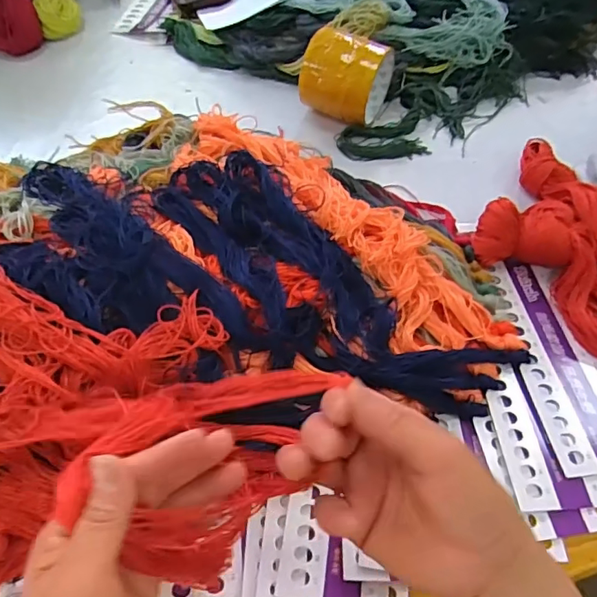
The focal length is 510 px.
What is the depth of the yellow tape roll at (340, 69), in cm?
56.8
